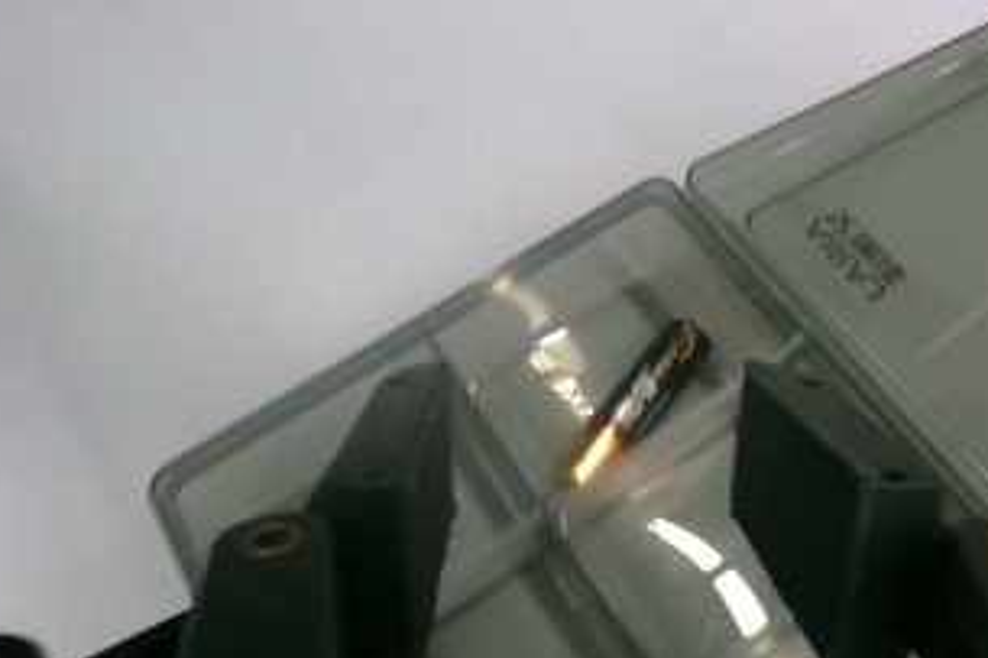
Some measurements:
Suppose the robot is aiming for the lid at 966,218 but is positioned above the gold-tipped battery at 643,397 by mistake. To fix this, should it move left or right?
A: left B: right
B
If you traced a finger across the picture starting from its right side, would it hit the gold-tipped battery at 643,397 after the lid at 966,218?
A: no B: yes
B
